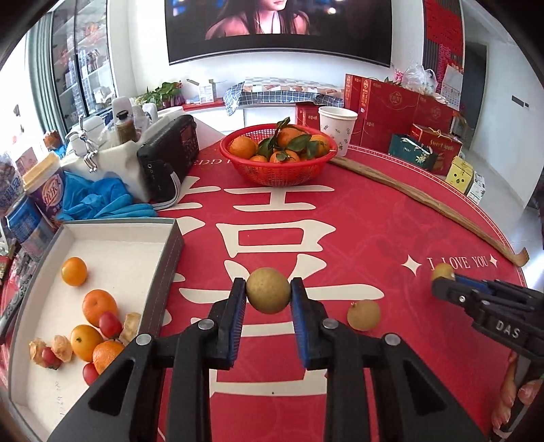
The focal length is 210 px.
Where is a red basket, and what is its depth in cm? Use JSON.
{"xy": [279, 170], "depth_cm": 23.9}
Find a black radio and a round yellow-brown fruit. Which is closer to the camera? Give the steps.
Black radio: pixel (170, 156), depth ~ 24.7 cm
Round yellow-brown fruit: pixel (268, 294), depth ~ 10.4 cm
Comparison: 10.4 < 24.7
Closer to the camera: round yellow-brown fruit
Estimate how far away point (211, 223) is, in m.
0.24
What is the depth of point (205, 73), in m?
1.32
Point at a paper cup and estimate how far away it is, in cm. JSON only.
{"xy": [337, 129], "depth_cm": 31.0}
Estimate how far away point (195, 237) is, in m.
0.22
